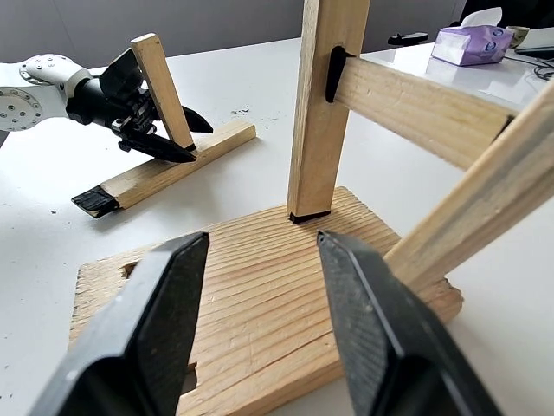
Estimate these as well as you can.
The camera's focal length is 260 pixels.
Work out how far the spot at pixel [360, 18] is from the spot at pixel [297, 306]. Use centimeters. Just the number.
16.8

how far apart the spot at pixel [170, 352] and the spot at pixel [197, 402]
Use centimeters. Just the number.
8.1

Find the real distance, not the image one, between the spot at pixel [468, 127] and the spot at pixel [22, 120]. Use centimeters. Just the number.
40.4

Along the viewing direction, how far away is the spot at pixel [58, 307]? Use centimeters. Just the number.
19.7

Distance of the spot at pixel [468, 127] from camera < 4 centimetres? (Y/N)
N

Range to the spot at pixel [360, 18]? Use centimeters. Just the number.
14.7

